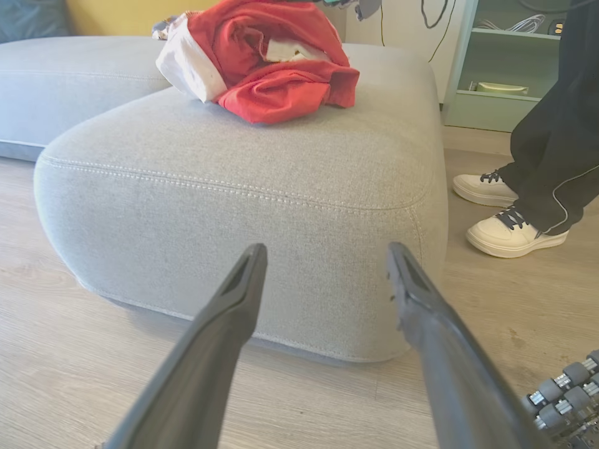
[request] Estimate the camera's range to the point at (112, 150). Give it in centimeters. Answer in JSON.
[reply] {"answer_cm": 39.4}
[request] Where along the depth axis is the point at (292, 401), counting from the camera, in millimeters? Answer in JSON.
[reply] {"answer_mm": 480}
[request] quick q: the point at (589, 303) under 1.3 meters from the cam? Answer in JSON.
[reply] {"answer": true}
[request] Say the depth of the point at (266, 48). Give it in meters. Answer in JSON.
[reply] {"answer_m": 0.387}
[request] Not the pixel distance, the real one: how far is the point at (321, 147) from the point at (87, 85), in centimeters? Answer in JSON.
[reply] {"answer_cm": 77.0}
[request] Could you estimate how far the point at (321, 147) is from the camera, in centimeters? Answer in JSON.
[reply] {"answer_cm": 35.4}
